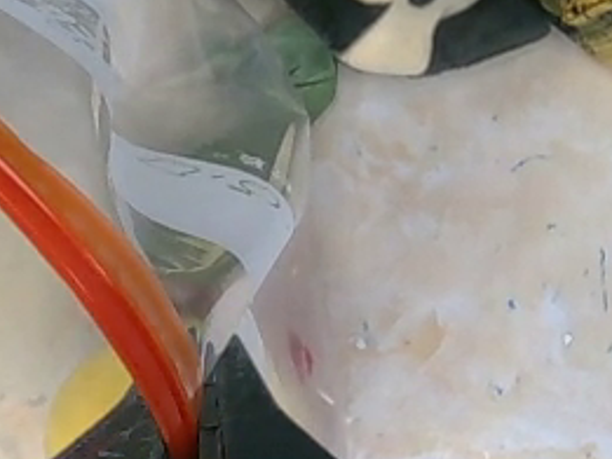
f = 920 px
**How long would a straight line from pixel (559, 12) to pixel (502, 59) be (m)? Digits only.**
0.144

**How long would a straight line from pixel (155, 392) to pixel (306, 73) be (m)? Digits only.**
0.275

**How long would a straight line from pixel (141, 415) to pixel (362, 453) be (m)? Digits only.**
0.271

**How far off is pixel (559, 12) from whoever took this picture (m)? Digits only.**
0.242

